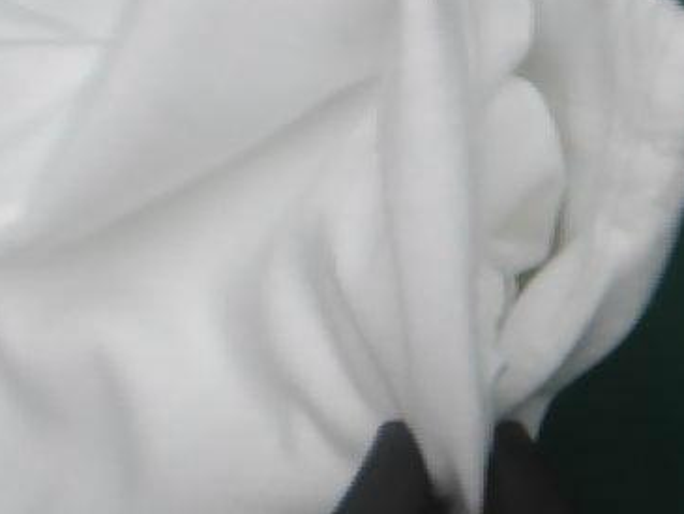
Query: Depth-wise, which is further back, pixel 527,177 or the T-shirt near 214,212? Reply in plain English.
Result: The T-shirt near 214,212 is further away.
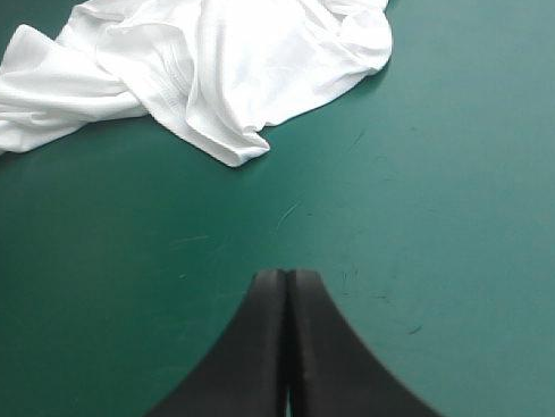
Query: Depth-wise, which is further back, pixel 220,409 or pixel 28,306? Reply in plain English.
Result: Pixel 28,306 is further away.
